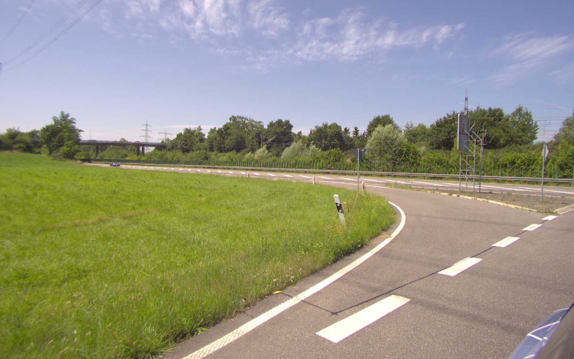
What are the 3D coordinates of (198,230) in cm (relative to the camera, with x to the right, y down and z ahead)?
(-263, 145, 963)

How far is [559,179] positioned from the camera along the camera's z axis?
109 ft

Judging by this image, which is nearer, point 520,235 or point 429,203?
point 520,235

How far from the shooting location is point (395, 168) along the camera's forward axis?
154ft

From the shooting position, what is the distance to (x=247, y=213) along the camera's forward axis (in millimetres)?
12465

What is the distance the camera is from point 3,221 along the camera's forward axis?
9.93m

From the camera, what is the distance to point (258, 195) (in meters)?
21.1

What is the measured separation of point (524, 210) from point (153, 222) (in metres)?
14.3

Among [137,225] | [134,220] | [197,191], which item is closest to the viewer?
[137,225]

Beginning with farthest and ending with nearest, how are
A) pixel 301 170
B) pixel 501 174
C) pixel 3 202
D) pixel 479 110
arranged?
pixel 479 110, pixel 301 170, pixel 501 174, pixel 3 202

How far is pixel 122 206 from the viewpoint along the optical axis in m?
13.9

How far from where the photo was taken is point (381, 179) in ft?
134

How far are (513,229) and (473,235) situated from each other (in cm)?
180

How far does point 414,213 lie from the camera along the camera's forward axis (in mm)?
12607

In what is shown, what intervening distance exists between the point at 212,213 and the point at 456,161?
125 ft

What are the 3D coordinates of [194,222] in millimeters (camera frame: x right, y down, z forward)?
(-3087, 1375, 10784)

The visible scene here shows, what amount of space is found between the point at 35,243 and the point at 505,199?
20.0 metres

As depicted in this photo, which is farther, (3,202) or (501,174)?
(501,174)

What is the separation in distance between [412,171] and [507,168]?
10.3 meters

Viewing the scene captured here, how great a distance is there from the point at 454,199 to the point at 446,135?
57234 mm

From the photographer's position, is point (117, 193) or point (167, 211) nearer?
point (167, 211)

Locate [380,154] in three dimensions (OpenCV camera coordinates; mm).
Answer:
(13840, -3524, 48721)

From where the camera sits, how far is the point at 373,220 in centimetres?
870
